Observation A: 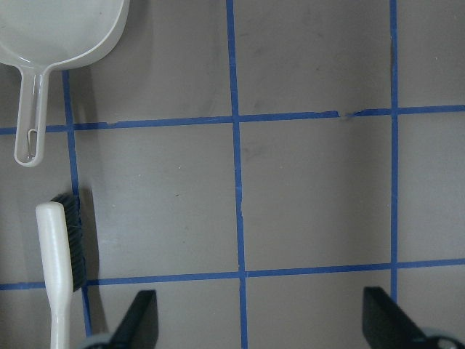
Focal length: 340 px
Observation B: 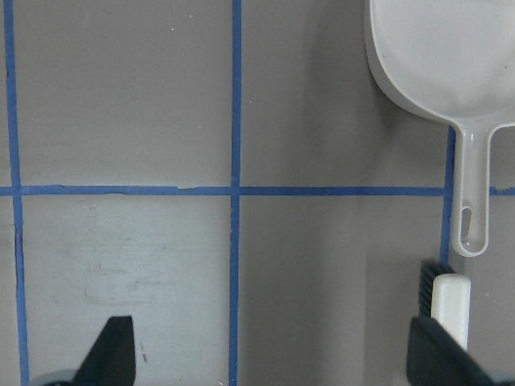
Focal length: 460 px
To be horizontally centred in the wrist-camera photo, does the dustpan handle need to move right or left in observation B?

left

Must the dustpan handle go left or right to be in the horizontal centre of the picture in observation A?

right

